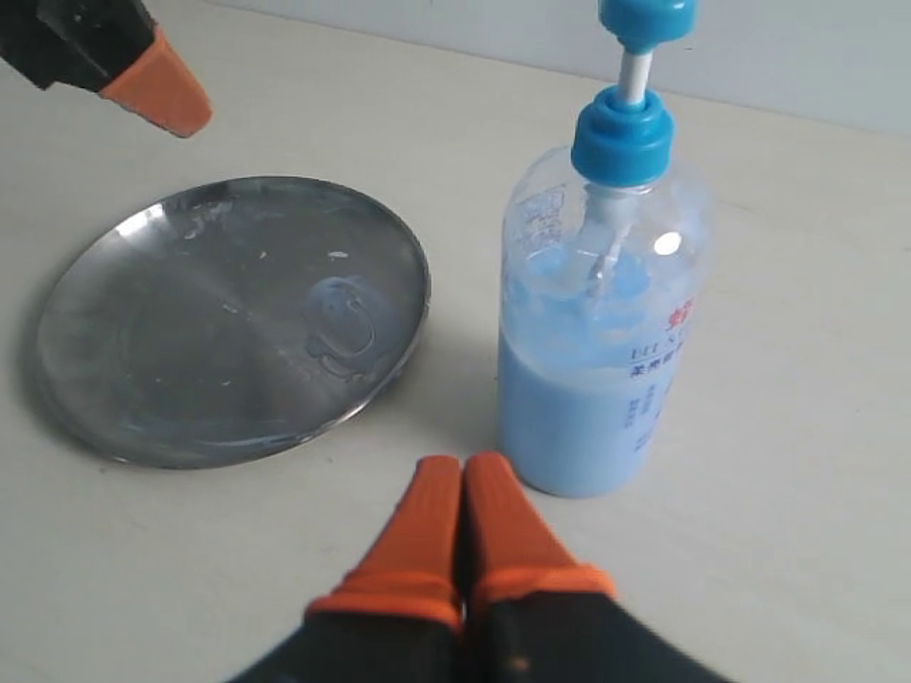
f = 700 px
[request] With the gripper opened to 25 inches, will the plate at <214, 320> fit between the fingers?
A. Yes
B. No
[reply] A
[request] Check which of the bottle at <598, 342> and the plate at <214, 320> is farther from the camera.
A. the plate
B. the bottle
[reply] A
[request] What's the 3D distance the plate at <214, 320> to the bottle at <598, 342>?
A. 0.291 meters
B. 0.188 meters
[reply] A
